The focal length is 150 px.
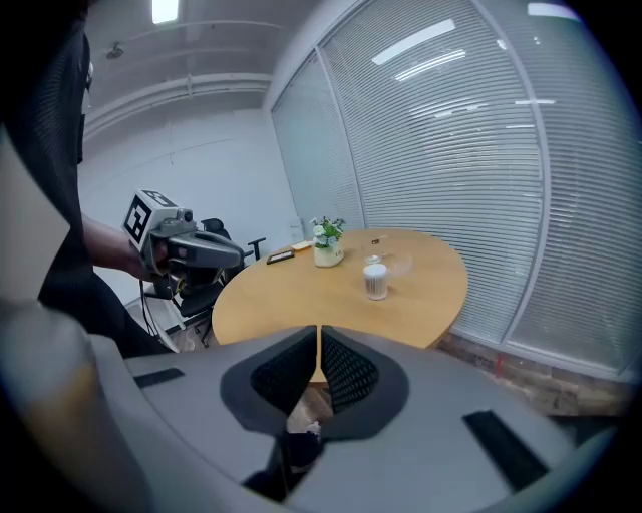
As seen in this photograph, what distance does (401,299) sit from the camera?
32.5 cm

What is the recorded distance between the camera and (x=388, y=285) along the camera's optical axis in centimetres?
38.4

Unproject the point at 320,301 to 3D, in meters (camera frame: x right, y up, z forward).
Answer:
(-0.003, -0.127, 0.393)

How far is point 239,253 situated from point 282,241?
191.0 centimetres

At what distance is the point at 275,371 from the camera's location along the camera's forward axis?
0.06 metres

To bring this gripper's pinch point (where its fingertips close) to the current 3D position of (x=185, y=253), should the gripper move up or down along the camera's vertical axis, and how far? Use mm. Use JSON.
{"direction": "up", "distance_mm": 52}

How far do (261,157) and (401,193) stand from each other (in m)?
1.75

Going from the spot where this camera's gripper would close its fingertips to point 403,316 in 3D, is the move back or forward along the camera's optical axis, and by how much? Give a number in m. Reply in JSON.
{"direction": "forward", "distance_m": 0.170}

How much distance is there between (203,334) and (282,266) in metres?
1.59

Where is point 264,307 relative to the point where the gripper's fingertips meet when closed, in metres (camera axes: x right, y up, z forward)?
(-0.161, -0.105, 0.310)

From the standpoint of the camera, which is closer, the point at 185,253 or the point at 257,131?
the point at 185,253

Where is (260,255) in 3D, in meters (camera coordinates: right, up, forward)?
(-0.819, -0.035, 1.942)

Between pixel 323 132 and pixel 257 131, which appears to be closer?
pixel 323 132

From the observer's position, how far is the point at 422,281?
1.186 ft

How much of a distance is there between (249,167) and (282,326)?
199.6 centimetres

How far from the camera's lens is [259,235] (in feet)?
6.21

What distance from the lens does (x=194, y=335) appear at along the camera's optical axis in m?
1.35

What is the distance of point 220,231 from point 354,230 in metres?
1.50

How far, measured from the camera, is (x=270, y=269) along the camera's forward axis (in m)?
0.70

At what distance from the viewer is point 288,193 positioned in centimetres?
190.9

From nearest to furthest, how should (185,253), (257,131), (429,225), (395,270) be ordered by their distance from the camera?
(185,253), (395,270), (429,225), (257,131)

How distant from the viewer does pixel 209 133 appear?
135.7cm

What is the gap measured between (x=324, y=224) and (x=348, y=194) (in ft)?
2.42

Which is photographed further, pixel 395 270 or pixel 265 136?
pixel 265 136

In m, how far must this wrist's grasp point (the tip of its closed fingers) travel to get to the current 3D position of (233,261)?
0.14

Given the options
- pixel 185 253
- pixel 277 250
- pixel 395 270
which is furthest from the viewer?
pixel 277 250

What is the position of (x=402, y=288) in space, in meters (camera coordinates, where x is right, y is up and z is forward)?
(0.209, -0.090, 0.360)
